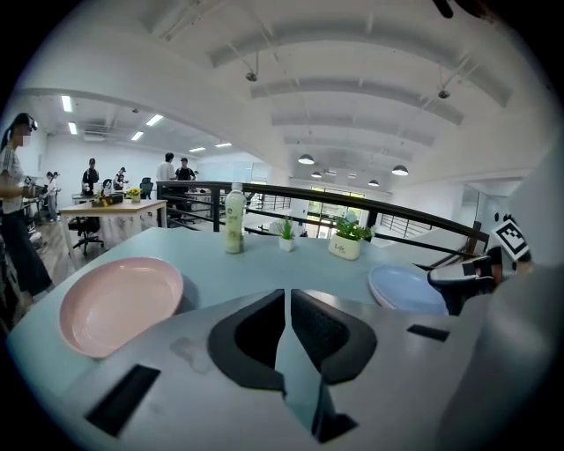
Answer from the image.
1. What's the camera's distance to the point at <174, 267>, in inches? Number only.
8.7
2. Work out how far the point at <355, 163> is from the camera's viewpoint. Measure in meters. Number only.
4.916
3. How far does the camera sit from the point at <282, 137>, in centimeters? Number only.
451.1
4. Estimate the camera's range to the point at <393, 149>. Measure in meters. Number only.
3.408
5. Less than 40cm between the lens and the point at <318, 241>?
No.
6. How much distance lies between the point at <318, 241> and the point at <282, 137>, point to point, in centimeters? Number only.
517.8
